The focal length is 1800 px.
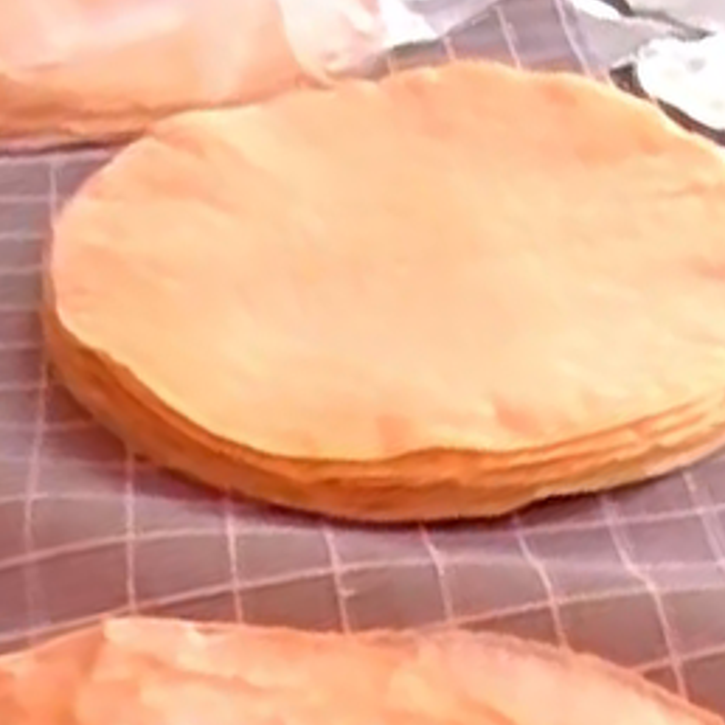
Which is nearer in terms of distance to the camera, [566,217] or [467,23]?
[566,217]

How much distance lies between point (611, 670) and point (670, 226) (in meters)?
0.311

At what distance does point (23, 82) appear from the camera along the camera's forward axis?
104.5 centimetres

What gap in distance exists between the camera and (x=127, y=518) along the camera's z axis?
0.739 meters

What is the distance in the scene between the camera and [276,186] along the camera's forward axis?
94.1 cm

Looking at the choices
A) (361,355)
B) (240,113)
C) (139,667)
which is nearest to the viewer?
(139,667)

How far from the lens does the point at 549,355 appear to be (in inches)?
31.83

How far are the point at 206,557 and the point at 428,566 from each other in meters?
0.087

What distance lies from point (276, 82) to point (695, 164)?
25.6cm

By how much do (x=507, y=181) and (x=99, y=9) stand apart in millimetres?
289

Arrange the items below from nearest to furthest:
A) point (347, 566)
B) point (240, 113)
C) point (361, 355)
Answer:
point (347, 566), point (361, 355), point (240, 113)

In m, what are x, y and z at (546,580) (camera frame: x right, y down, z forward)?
(0.071, 0.084, 0.694)

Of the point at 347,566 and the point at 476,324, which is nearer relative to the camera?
the point at 347,566

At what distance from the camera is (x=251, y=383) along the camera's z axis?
79.0 cm

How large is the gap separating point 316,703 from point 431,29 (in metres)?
0.584

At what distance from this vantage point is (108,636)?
26.54 inches

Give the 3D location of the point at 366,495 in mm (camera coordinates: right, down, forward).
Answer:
(2, 55, 746)

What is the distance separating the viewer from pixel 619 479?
0.748 meters

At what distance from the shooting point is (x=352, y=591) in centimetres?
69.4

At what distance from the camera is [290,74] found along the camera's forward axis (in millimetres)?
1062

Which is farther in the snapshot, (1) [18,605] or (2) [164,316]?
(2) [164,316]

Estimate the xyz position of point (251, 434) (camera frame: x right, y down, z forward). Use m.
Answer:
(-0.046, 0.030, 0.763)

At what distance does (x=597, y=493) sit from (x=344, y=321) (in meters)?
0.155
